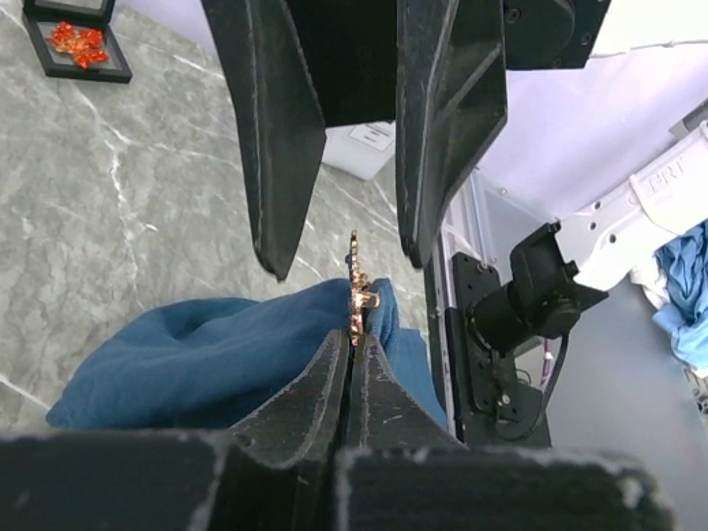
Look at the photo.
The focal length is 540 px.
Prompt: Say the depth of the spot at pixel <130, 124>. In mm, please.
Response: 472mm

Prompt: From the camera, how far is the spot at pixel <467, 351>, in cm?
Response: 54.1cm

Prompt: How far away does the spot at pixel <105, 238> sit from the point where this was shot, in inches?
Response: 15.8in

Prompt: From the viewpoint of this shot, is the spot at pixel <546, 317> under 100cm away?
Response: yes

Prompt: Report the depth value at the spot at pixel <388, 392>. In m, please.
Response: 0.098m

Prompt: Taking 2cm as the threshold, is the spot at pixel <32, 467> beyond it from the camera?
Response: yes

